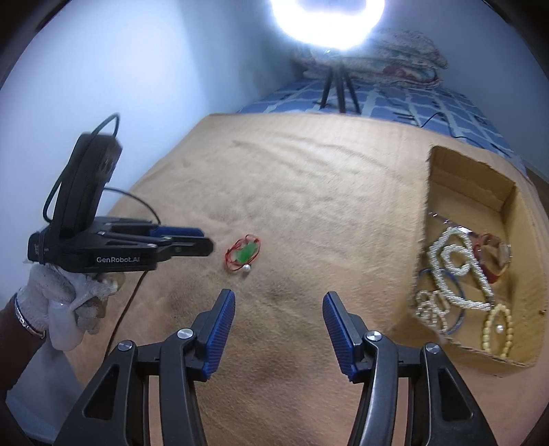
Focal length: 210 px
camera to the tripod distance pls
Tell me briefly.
Roughly 406 millimetres from the viewpoint.
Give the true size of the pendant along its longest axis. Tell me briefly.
53 millimetres or so.
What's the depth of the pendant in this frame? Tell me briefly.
242 millimetres, roughly.
